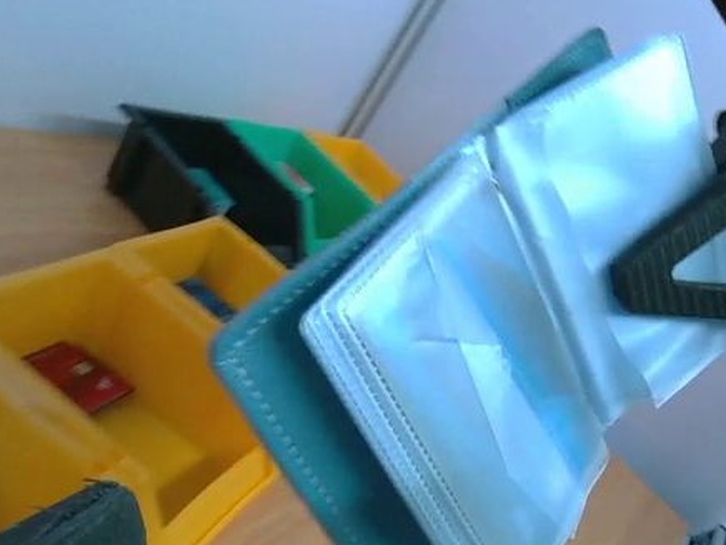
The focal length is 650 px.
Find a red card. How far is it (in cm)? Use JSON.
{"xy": [79, 379], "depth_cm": 40.5}
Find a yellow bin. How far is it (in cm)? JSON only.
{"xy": [164, 257], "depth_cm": 46.8}
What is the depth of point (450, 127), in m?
0.89
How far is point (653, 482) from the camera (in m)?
0.81
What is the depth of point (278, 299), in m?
0.12
